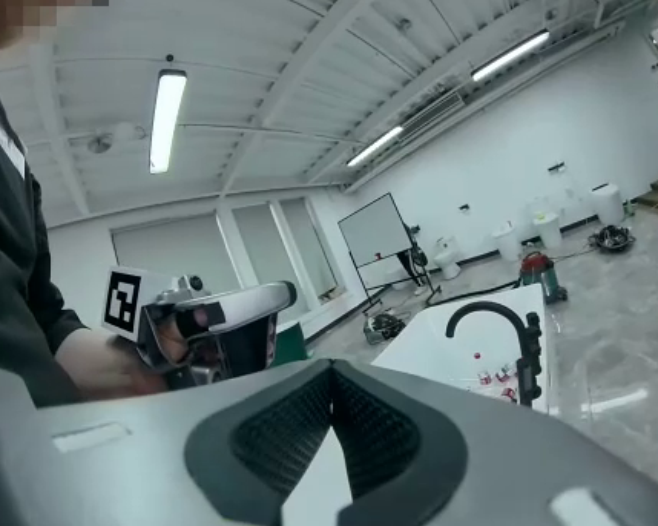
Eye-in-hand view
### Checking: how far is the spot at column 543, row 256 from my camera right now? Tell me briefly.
Looks like 1.56 m.

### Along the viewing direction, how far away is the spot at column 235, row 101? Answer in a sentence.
Its depth is about 2.03 m.

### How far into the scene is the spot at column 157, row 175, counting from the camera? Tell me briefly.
Somewhere near 2.59 m.

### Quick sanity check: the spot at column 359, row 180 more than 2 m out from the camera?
yep

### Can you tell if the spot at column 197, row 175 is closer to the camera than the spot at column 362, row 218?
yep

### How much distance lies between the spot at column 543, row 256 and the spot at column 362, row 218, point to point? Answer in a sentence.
That's roughly 2.76 m.

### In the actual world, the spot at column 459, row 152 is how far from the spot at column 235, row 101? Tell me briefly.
Close to 3.92 m.

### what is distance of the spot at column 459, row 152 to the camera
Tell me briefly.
3.76 m from the camera.

